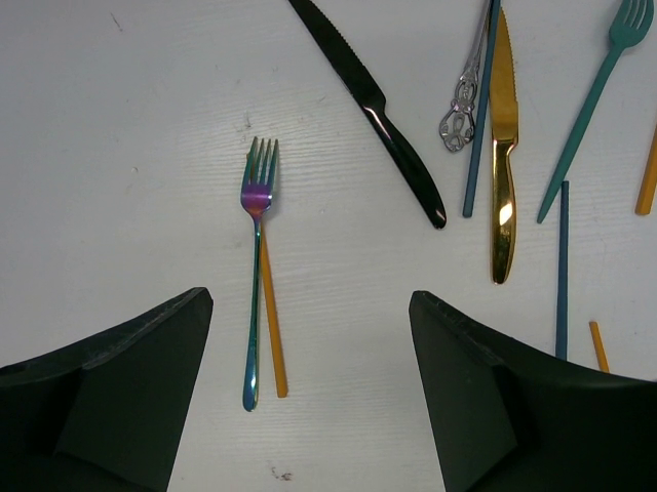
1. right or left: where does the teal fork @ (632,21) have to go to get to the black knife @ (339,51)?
Left.
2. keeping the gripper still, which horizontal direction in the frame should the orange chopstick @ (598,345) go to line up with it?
Left.
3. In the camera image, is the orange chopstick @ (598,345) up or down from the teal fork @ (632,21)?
Down.
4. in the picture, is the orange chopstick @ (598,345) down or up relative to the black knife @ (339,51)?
Down.
